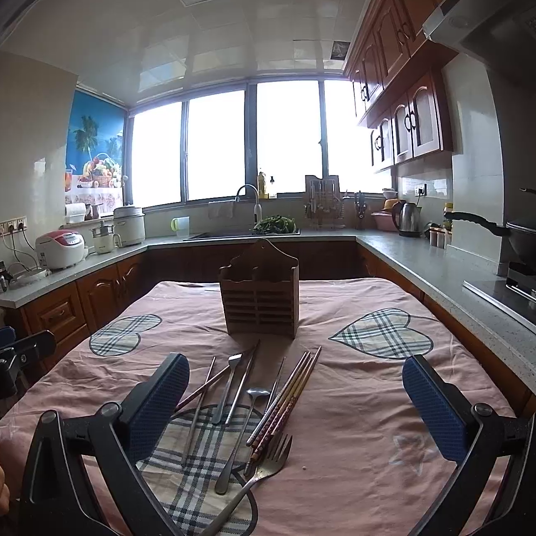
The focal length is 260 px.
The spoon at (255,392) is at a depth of 33 cm.
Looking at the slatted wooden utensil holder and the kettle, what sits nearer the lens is the slatted wooden utensil holder.
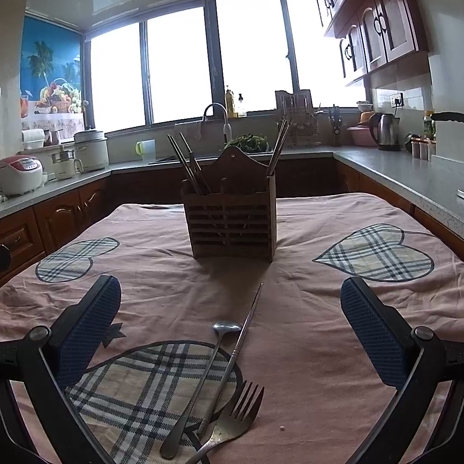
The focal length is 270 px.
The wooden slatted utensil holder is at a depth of 42 cm.
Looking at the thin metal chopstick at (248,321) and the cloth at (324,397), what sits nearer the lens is the cloth.
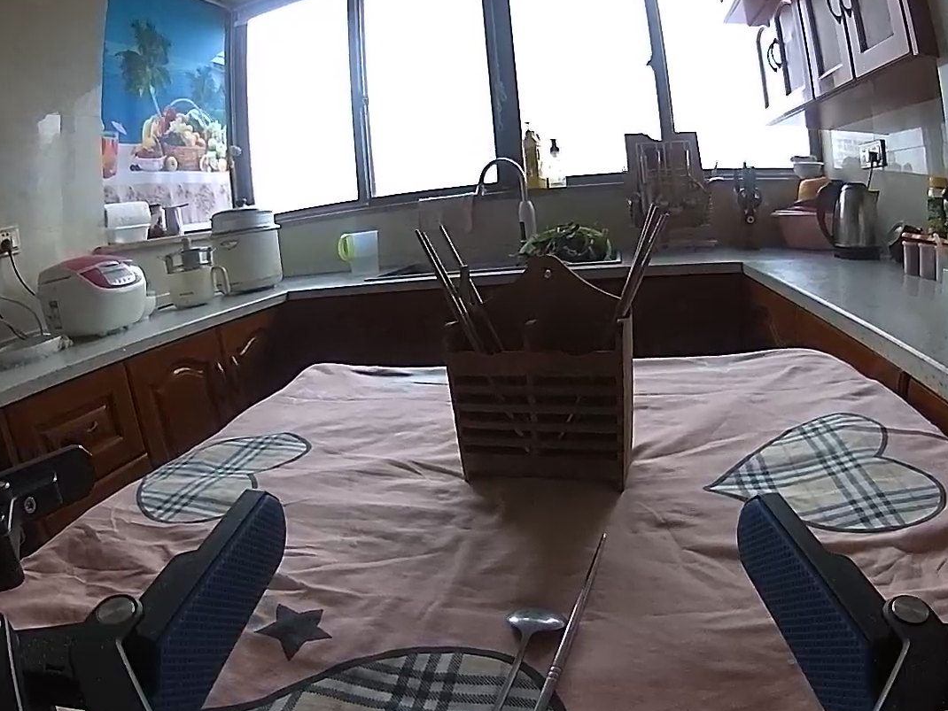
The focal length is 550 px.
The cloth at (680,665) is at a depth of 23 cm.
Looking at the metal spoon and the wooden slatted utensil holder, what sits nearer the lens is the metal spoon.
